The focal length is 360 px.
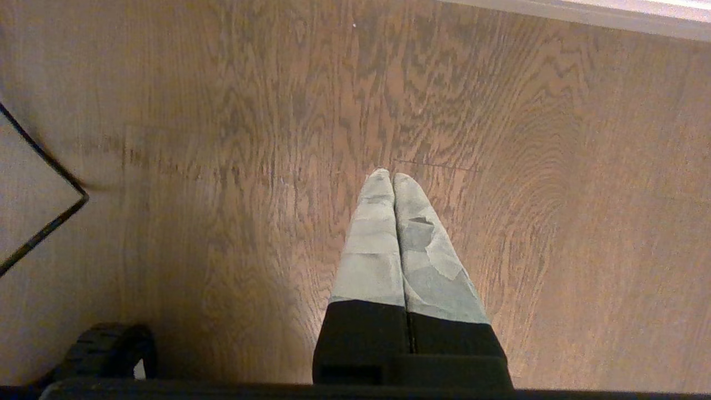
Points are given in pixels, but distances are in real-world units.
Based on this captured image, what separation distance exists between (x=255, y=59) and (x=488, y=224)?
1.335ft

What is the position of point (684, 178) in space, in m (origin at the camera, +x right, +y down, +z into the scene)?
(0.488, -0.034, 0.528)

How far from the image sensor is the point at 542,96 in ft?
1.639

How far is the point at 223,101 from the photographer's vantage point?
1.619 ft

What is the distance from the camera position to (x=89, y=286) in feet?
1.767

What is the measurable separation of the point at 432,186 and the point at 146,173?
412 millimetres

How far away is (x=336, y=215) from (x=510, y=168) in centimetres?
26.2

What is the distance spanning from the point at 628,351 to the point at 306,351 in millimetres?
525

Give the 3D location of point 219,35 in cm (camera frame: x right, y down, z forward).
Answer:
(-18.5, -22.2, 47.8)

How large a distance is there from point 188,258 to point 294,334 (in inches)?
7.82

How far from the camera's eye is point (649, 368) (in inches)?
23.01

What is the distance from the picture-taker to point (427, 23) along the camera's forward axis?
478 mm

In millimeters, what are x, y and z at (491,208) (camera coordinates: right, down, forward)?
(198, 10, 528)

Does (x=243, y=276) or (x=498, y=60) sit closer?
(x=498, y=60)

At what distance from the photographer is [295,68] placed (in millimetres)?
487

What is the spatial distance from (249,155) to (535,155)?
412 mm

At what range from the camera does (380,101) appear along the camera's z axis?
0.497 metres

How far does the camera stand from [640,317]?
56.8 cm

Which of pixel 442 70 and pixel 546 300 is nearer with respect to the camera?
pixel 442 70

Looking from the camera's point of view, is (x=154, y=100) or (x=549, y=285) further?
(x=549, y=285)

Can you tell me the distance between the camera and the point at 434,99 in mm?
497
